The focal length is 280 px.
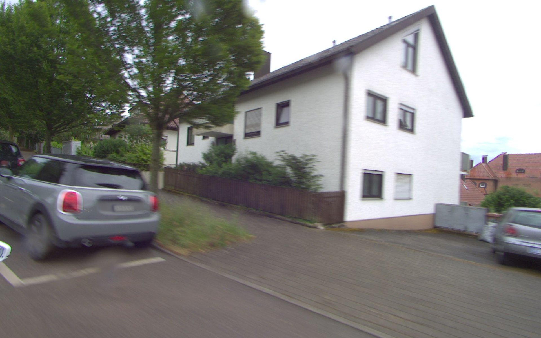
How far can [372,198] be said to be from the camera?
32.9 ft

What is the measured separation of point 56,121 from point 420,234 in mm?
15164

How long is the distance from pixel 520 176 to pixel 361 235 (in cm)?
6251

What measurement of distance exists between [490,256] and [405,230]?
137 inches

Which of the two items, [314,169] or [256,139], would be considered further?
[256,139]

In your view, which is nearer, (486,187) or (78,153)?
(78,153)

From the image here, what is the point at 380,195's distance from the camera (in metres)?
10.3

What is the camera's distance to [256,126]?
43.8ft

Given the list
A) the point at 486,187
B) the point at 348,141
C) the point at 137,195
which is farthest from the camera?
the point at 486,187

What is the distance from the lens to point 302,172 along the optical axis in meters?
9.18

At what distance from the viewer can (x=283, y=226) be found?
800cm

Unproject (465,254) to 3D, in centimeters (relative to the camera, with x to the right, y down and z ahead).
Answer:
(543, 211, 778)

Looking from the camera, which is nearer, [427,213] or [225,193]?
[225,193]

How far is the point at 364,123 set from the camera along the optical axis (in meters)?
9.48

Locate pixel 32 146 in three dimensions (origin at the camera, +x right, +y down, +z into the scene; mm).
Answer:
(-33027, -4020, 38419)

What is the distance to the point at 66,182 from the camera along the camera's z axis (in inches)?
152

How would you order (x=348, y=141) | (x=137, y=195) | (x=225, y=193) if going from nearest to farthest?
(x=137, y=195) < (x=348, y=141) < (x=225, y=193)

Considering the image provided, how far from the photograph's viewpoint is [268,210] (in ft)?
30.2

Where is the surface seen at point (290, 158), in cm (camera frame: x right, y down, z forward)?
(64, -60, 965)

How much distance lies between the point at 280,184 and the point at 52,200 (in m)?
6.66

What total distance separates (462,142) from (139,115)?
16.1 metres

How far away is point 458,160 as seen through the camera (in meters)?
15.0

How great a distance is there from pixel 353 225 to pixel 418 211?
187 inches
